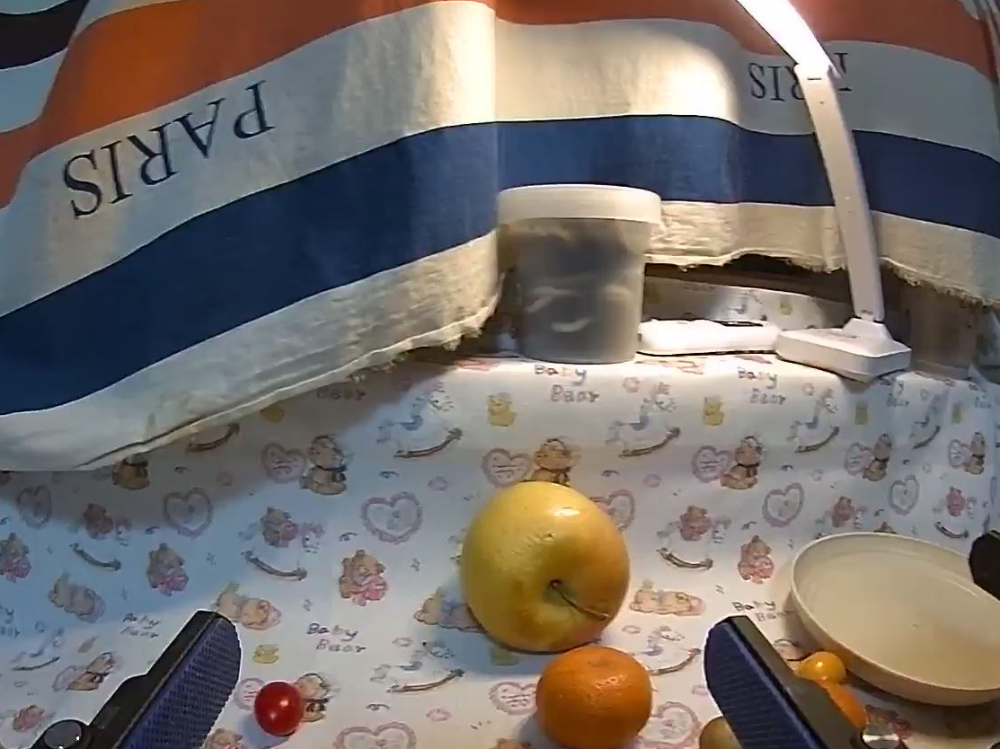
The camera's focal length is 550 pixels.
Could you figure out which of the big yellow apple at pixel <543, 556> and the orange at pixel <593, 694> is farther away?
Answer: big yellow apple
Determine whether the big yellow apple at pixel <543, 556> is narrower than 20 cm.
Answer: Yes
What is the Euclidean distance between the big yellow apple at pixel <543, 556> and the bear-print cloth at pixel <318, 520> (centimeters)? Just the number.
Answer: 14.3
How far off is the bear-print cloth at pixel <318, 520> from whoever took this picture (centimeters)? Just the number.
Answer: 32.6
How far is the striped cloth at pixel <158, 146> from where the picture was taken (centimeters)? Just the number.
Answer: 22.9
